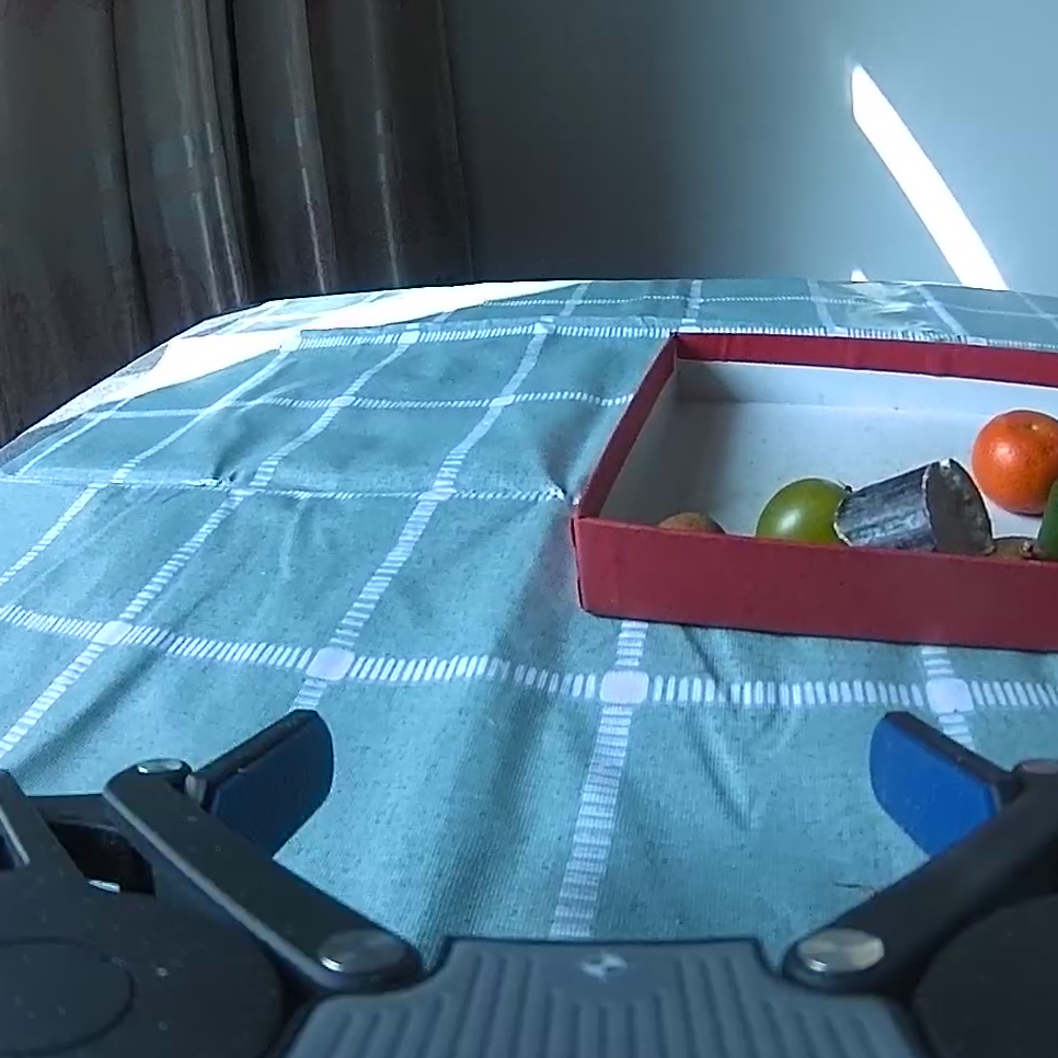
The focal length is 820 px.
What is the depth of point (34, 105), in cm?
62.9
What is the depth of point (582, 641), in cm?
23.9
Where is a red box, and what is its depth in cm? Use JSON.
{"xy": [726, 416], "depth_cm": 37.6}
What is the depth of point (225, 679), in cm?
22.7
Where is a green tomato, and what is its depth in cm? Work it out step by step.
Pixel: (800, 515)
Edge pixels: (764, 506), (836, 512)
Size in pixels = sqrt((836 - 764)^2 + (512 - 506)^2) = 72 px
True size ≈ 2.2 cm
Depth = focal length * true size / size in pixels = 820 * 2.2 / 72 = 25.1 cm
